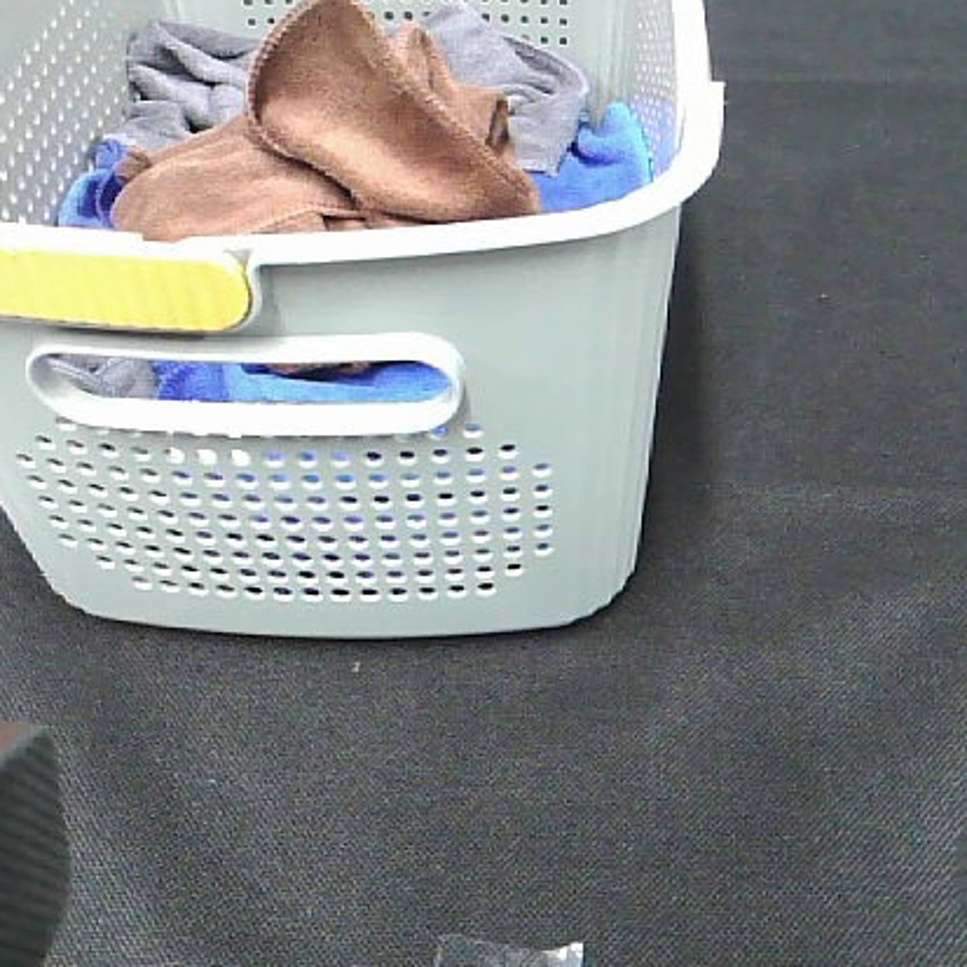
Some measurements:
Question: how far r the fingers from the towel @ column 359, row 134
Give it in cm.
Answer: 36.3 centimeters

